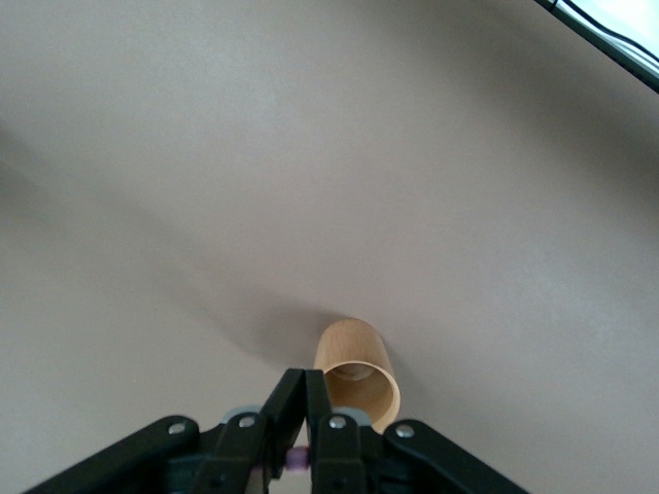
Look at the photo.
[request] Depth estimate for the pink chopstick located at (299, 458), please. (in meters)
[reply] 0.130 m
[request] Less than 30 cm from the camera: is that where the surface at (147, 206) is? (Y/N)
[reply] N
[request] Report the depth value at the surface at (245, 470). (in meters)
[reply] 0.088 m
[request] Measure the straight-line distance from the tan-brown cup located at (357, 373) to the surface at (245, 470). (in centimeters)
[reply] 38.9 cm
